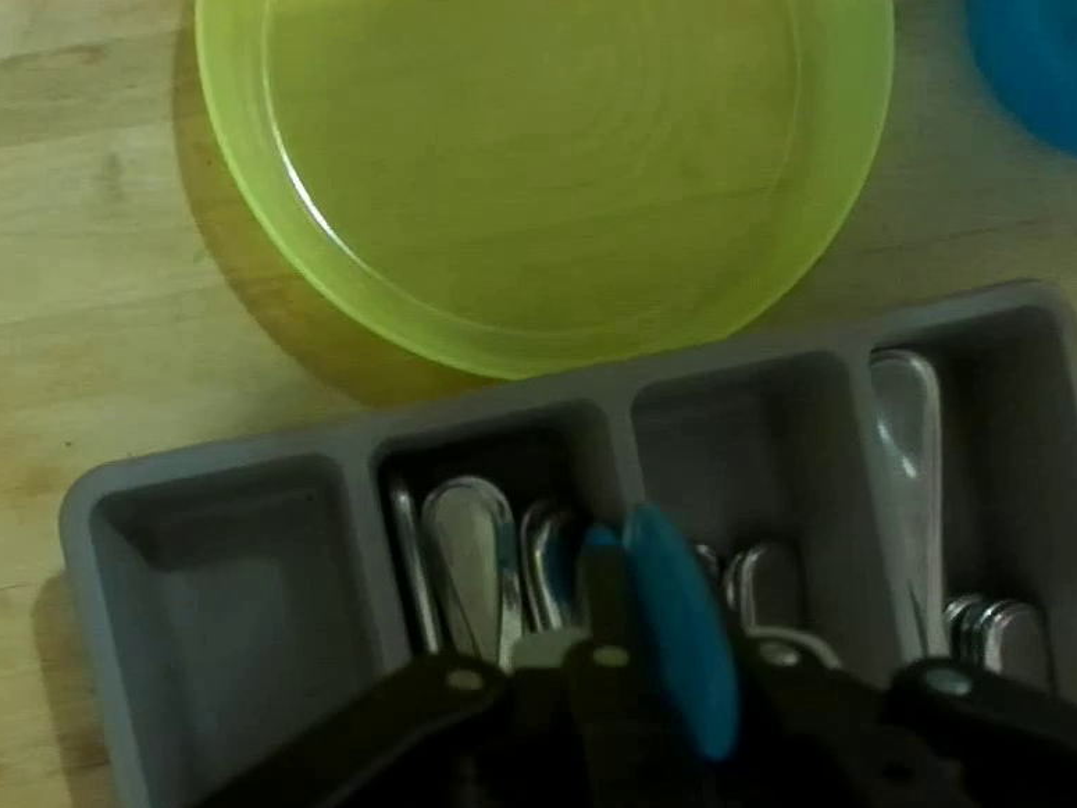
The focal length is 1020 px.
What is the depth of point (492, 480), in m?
0.272
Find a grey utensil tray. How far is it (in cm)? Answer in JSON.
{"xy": [224, 537], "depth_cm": 27.6}
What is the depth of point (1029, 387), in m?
0.267
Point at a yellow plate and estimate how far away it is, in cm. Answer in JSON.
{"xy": [552, 175], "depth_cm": 28.7}
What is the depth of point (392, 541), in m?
0.253
